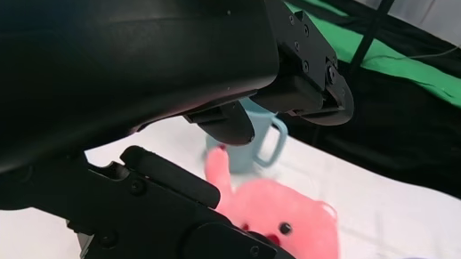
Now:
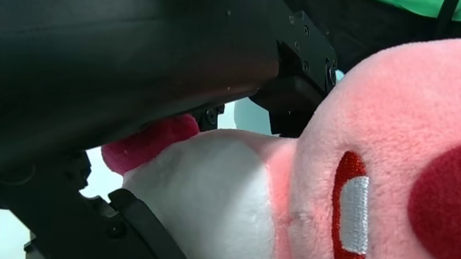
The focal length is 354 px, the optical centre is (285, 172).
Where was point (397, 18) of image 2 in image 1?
hidden
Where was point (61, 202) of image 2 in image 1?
on the gripper
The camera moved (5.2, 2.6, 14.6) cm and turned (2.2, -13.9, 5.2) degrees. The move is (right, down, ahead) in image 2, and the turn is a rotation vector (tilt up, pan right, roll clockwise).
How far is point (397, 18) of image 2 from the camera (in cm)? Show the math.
Same point in image 1: hidden, so can't triangulate
Depth by eye ≈ 58.7 cm
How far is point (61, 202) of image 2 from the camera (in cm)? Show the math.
Same point in image 1: it moves with the camera, so can't triangulate
Depth by eye ≈ 7.3 cm
